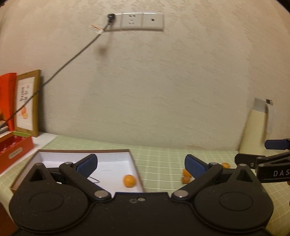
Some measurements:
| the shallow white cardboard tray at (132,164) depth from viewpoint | 385 mm |
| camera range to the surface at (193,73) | 493 mm |
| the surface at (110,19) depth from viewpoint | 426 mm |
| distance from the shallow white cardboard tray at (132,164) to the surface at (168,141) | 245 mm |
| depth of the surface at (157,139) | 582 mm |
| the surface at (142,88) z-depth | 530 mm |
